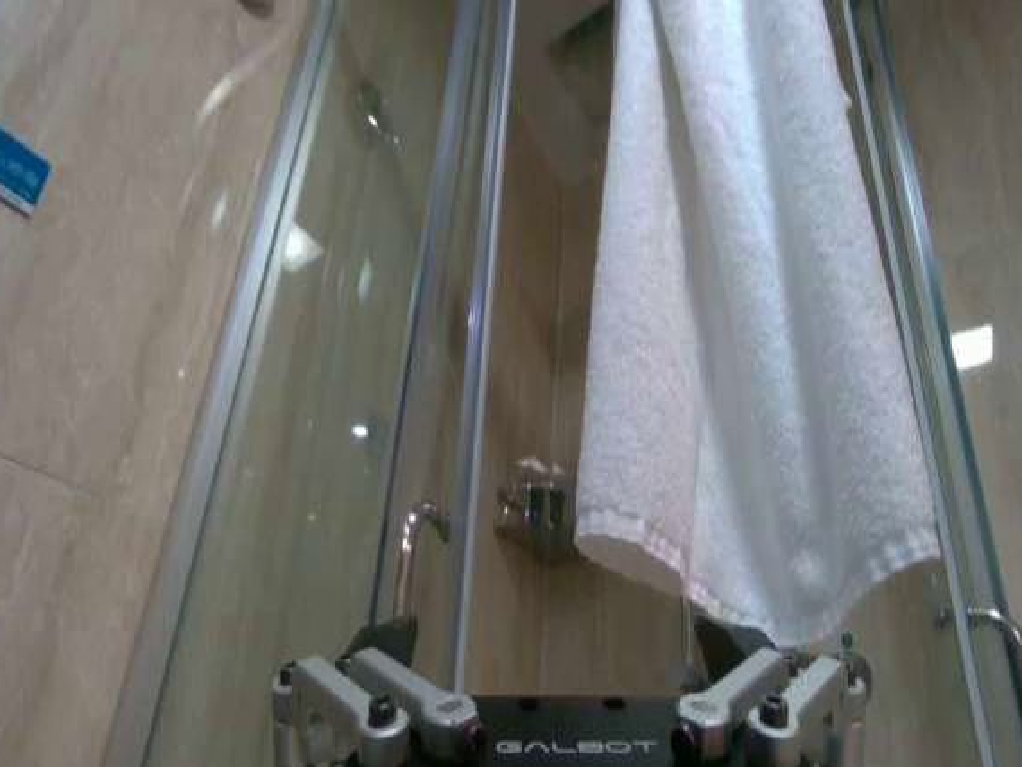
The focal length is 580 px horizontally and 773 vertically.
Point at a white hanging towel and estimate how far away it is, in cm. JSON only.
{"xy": [736, 323], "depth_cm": 45.7}
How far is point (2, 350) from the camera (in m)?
0.643
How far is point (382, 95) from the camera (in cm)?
118.0
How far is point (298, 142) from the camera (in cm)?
97.5
